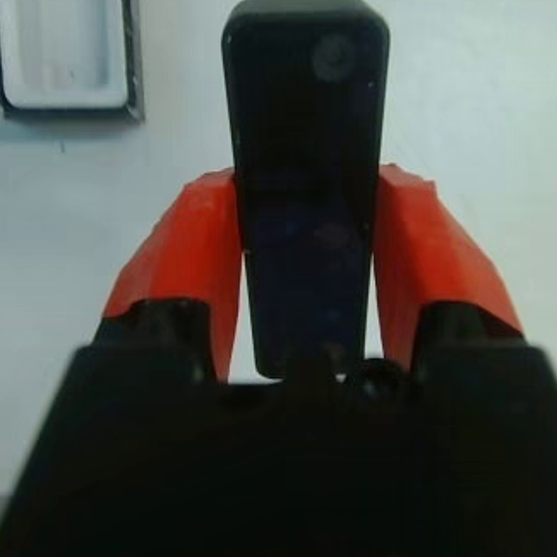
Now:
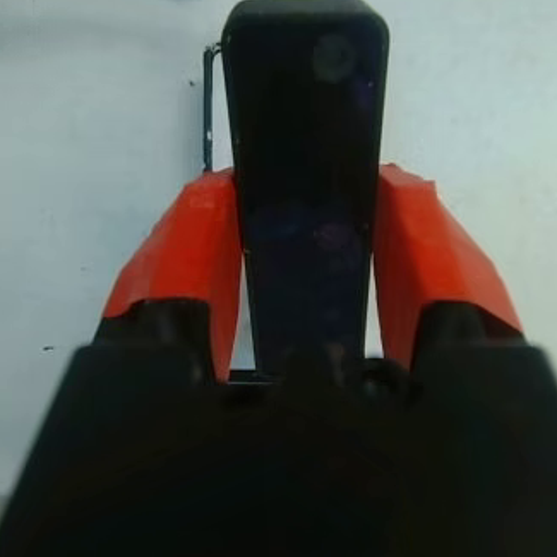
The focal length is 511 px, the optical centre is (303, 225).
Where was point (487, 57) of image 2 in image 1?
out of view
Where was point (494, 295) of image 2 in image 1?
on the gripper
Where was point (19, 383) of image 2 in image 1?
out of view
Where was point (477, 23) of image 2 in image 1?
out of view
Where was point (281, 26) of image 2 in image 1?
on the gripper
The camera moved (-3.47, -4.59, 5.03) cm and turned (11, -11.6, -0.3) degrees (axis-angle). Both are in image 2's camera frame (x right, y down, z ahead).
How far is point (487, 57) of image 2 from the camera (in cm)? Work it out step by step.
Match in image 1: out of view, so can't triangulate
Depth by eye ≈ 18.2 cm
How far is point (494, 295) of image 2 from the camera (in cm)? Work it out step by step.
Match in image 1: it moves with the camera, so can't triangulate
Depth by eye ≈ 7.7 cm
